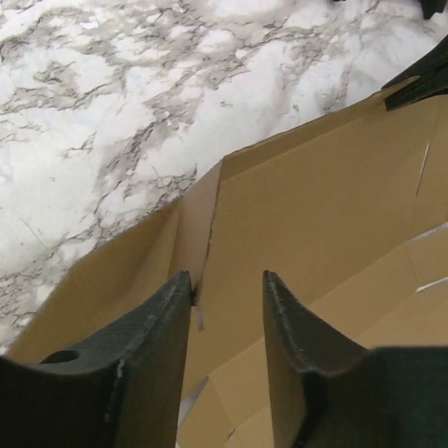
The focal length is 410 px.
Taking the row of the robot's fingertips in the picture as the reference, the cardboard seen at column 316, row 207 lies above it.
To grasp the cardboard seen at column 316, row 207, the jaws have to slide right.
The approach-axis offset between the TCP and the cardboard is 117 millimetres.
